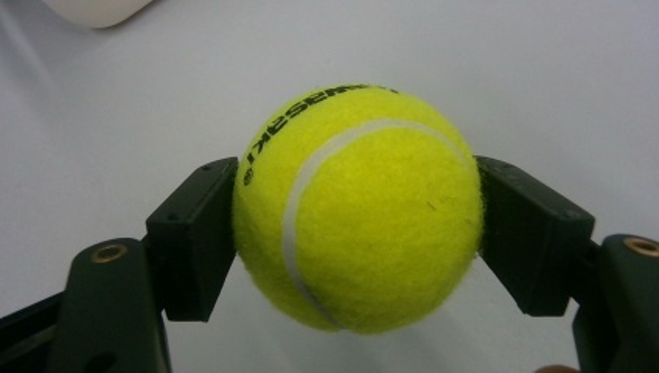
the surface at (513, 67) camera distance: 203 millimeters
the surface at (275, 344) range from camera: 164 millimeters
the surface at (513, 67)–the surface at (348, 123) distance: 176 millimeters
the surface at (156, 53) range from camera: 235 millimeters
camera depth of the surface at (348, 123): 76 millimeters
